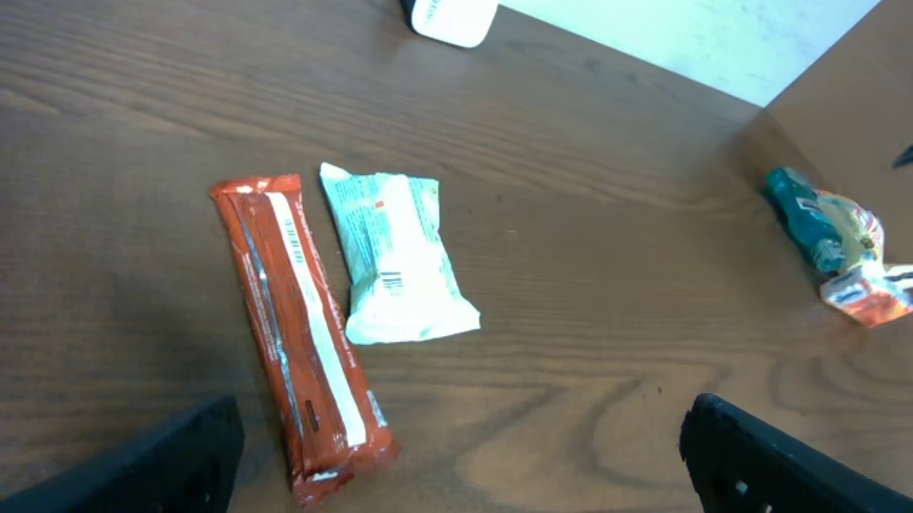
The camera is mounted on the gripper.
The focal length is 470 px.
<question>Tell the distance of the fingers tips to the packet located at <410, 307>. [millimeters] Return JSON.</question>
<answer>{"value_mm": 157}</answer>
